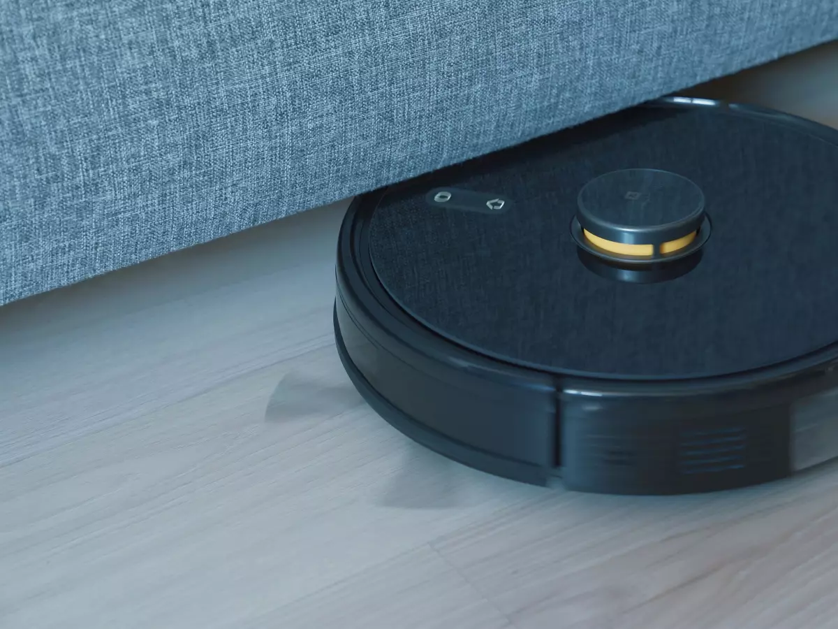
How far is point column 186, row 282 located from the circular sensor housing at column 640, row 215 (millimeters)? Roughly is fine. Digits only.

370

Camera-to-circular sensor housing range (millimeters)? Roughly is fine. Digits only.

940

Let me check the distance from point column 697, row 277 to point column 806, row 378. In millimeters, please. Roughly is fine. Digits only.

104

